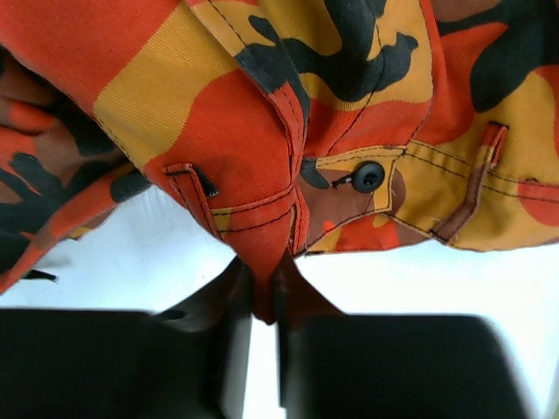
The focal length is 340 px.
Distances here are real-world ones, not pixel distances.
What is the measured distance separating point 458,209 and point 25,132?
0.21 meters

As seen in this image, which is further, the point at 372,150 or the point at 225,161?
the point at 372,150

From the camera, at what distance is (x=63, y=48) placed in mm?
89

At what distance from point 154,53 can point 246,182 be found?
0.141 feet

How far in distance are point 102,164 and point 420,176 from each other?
0.517 ft

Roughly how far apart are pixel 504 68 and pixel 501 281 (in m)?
0.17

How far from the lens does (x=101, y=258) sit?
0.21m

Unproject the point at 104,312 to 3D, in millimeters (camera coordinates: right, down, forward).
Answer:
(-18, 10, 36)

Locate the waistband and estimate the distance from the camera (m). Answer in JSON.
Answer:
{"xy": [253, 218], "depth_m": 0.109}

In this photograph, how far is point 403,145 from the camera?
0.17 m

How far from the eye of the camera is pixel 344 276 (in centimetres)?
23.4

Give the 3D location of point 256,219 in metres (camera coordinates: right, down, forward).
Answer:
(-0.007, 0.002, 0.109)

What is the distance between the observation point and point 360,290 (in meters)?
0.24

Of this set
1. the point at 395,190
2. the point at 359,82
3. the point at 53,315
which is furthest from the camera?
the point at 395,190

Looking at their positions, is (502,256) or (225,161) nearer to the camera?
(225,161)

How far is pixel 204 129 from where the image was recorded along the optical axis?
0.322 ft

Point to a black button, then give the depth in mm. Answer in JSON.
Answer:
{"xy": [368, 177], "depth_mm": 173}

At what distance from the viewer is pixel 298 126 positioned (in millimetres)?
106

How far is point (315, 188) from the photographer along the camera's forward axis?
0.17m
